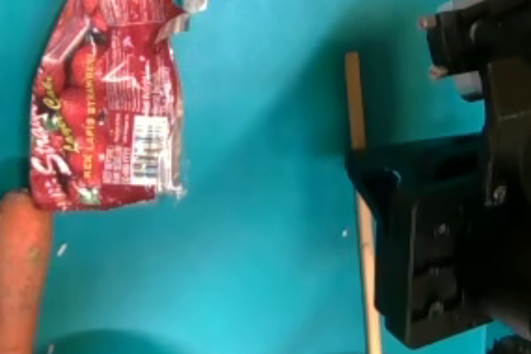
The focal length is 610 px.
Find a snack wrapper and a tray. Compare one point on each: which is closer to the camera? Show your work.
Snack wrapper: at (107, 99), depth ~ 28.0 cm
Tray: at (202, 321), depth ~ 32.4 cm
Depths: 28.0 < 32.4
Closer to the camera: snack wrapper
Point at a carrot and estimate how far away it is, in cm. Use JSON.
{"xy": [19, 226], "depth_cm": 27.7}
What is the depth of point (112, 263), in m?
0.313
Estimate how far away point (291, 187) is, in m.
0.321
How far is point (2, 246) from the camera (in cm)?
27.8
